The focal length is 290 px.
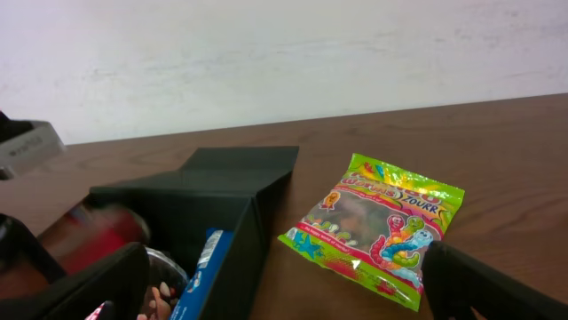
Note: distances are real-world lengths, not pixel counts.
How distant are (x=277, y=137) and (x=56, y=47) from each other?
475mm

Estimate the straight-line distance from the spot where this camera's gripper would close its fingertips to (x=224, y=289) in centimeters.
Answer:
13.1

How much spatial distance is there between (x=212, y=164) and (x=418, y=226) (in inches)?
13.29

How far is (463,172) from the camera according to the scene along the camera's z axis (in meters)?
0.388

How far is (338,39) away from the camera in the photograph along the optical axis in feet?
1.750

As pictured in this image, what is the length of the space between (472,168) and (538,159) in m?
0.091

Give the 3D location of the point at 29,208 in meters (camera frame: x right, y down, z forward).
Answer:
(-0.402, 0.080, 0.456)

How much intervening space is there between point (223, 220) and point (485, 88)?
569mm

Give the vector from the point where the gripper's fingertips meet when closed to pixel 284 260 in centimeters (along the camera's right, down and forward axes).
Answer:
(0.3, 7.2, 20.8)

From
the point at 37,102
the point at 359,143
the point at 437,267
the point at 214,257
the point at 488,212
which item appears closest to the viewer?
the point at 437,267

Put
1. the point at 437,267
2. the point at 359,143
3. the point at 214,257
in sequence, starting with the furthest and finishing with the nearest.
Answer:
the point at 359,143
the point at 214,257
the point at 437,267

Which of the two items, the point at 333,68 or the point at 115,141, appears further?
the point at 115,141

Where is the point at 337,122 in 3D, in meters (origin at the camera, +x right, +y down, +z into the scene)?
(0.113, -0.073, 0.581)

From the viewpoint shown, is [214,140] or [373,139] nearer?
[373,139]

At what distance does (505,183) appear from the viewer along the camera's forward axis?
1.173ft

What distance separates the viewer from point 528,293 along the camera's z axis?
0.064m

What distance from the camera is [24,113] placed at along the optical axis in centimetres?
63.9

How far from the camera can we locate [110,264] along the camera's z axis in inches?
2.93

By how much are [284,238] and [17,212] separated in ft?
1.453

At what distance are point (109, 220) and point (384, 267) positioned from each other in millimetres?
262

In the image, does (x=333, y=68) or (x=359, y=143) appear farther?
(x=333, y=68)

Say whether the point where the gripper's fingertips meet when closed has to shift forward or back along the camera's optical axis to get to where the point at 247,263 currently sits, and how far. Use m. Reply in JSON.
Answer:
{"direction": "forward", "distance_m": 0.152}

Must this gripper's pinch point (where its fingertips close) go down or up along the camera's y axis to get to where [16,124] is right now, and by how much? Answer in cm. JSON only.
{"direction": "up", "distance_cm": 5.8}

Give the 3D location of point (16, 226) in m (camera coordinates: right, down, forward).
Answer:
(-0.155, 0.040, 0.167)

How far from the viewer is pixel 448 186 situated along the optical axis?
1.132 ft

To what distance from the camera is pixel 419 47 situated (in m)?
0.533

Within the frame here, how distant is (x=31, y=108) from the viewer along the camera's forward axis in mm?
634
